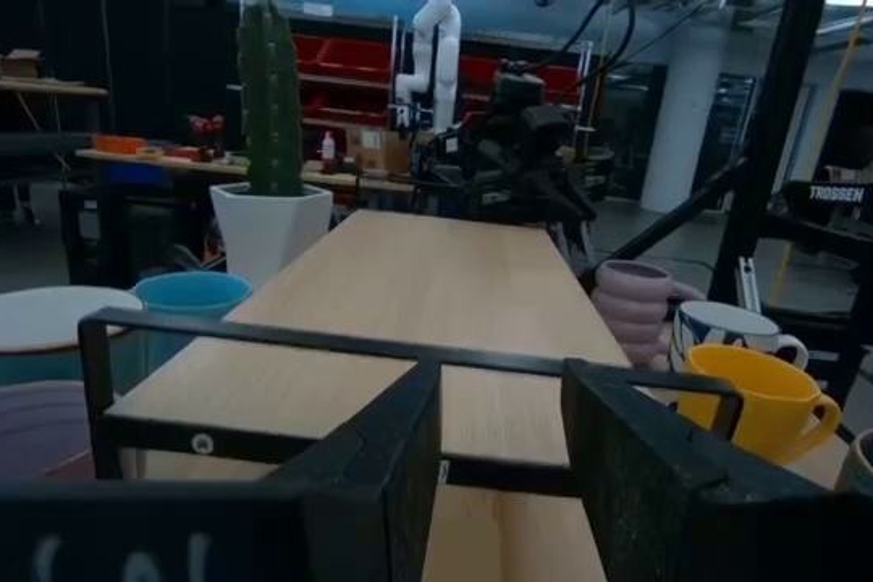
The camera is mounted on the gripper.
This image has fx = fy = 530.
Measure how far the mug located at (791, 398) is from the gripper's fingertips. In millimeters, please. It's 350 millimeters.
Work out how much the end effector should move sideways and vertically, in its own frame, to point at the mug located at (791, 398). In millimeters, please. It's 224 millimeters right and 141 millimeters down.
